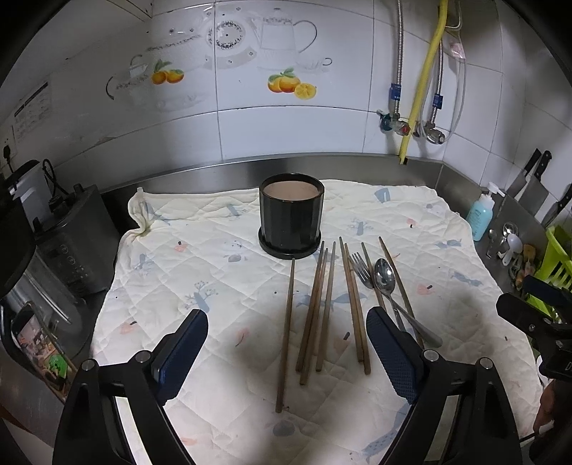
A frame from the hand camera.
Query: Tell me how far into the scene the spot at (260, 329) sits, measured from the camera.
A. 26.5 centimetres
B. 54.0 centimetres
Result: A
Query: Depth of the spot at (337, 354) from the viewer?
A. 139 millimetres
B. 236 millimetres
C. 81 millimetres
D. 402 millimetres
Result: B
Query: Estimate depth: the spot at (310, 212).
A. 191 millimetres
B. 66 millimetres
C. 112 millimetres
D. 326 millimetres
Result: D
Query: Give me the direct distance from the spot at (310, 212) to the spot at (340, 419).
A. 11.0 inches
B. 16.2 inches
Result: A
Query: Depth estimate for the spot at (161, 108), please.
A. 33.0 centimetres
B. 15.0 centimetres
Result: A
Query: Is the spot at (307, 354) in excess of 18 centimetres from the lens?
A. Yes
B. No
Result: A
